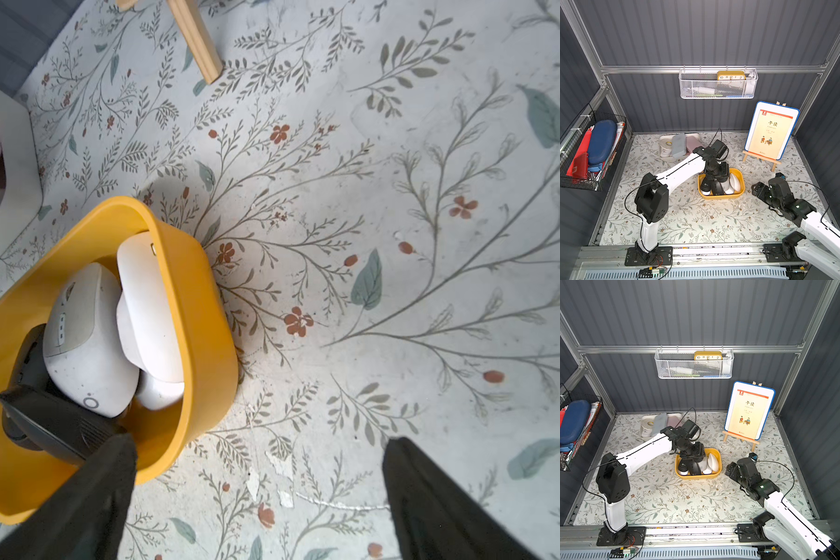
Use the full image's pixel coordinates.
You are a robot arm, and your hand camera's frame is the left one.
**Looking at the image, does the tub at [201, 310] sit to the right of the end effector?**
no

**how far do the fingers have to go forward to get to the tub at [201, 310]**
104mm

